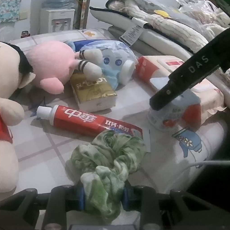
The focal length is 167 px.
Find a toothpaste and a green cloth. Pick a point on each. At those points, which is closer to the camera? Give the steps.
Toothpaste: at (89, 121), depth ≈ 20.7 cm
Green cloth: at (110, 159), depth ≈ 14.5 cm
Depths: 14.5 < 20.7
Closer: green cloth
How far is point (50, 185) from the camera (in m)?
0.167
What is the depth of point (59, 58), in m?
0.223
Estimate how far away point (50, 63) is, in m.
0.215
